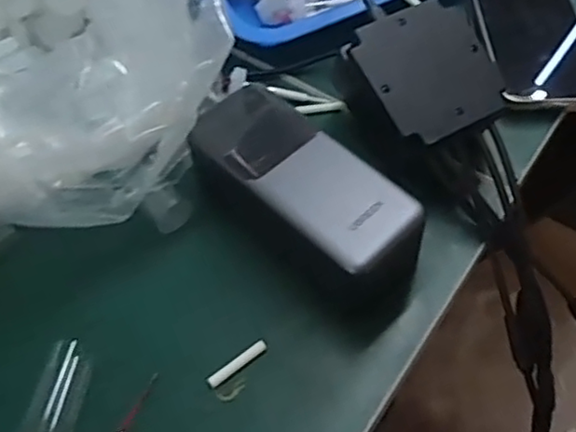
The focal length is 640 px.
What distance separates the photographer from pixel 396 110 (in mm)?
340

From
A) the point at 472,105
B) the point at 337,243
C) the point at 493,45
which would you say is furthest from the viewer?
the point at 493,45

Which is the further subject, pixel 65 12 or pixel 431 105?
pixel 65 12

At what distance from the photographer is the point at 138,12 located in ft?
1.469

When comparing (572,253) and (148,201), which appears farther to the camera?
(572,253)

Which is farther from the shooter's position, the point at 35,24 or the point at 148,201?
the point at 35,24

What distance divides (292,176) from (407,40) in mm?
107

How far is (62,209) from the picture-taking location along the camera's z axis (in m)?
0.316

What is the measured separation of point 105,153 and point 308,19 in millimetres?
179

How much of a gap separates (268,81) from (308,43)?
4.7 centimetres

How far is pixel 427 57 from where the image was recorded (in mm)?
350

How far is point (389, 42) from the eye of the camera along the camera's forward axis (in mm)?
349

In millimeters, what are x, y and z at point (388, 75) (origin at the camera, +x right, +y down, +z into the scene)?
(55, -77, 344)

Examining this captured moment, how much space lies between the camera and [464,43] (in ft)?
1.157

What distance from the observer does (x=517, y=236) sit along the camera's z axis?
0.347 metres

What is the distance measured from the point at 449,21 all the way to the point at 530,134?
0.097 m

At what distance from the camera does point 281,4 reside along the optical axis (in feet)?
1.443

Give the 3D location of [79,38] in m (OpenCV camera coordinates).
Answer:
(-0.136, -0.119, 0.444)

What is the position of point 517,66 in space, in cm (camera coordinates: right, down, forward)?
(15.5, -10.1, 41.1)

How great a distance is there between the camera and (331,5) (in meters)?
0.446

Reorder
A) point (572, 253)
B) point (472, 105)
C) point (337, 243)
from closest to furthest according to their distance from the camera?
point (337, 243) → point (472, 105) → point (572, 253)

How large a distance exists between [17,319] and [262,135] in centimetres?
15.5

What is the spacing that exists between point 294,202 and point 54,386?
0.138 meters
